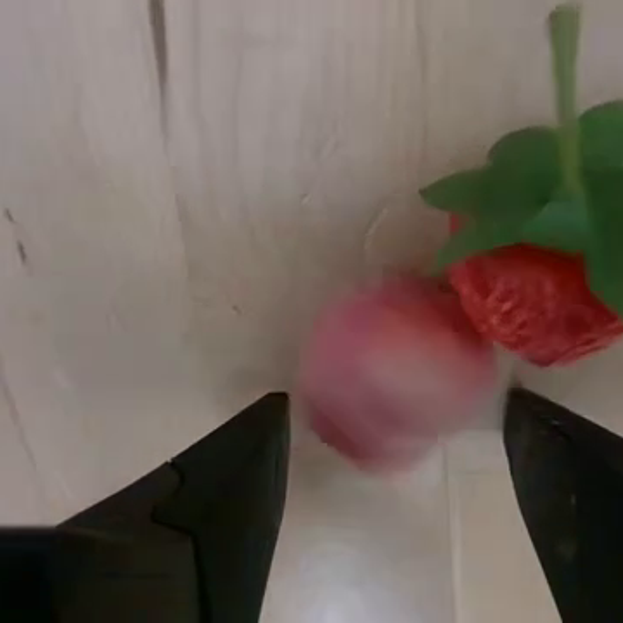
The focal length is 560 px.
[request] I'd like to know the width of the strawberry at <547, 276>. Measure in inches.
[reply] 0.6 inches
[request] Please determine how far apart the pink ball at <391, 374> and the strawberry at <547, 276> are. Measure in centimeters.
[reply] 2.9 centimeters
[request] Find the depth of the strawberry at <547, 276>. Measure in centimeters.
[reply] 7.4 centimeters
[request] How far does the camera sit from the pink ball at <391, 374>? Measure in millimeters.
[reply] 90 millimeters
